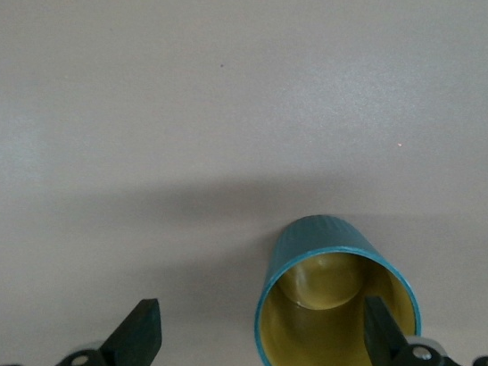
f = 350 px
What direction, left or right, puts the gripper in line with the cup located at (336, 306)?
right

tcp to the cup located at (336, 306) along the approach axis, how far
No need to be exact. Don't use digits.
four inches

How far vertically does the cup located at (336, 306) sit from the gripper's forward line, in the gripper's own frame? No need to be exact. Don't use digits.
two inches down

